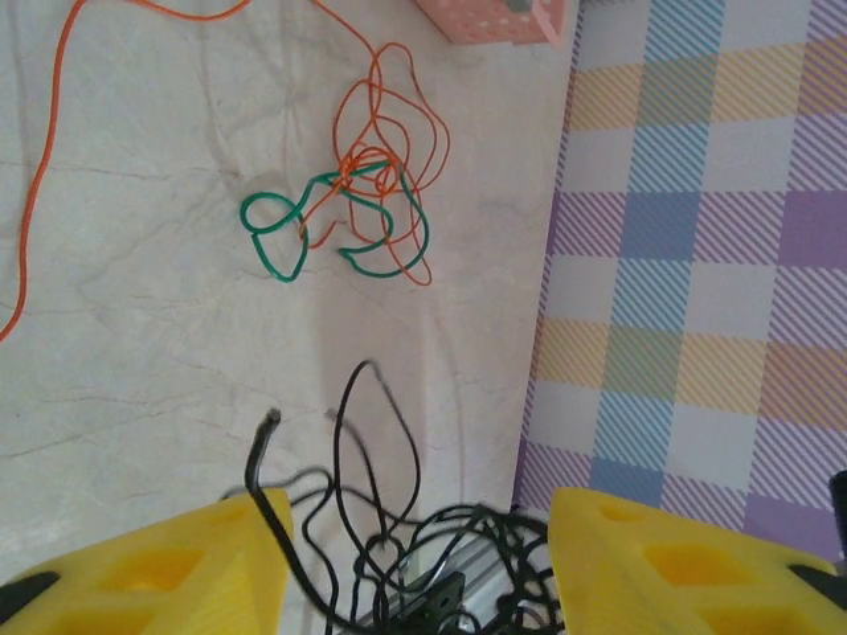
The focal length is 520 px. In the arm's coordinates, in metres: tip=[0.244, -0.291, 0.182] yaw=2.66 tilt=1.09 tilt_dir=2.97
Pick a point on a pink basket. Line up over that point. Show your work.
Pink basket: at (466, 20)
Going straight down, the gripper lands: left of the image
Gap right in the image ≈ 0.282 m
Gap up in the image ≈ 0.189 m
Image right, in the arm's axes = (cos(yaw), sin(yaw)) = (cos(2.66), sin(2.66)) = (-0.886, 0.463)
Image up, in the arm's axes = (-sin(yaw), cos(yaw)) = (-0.463, -0.886)
Move = gap right * image right + gap up * image up = 0.282 * (-0.886, 0.463) + 0.189 * (-0.463, -0.886) = (-0.337, -0.037) m
New position = tip + move = (0.244, -0.291) + (-0.337, -0.037) = (-0.093, -0.328) m
Length of the move = sqrt((-0.337)^2 + (-0.037)^2) = 0.339 m
Lined up before moving (within 0.02 m)? 0.339 >= 0.02, so no
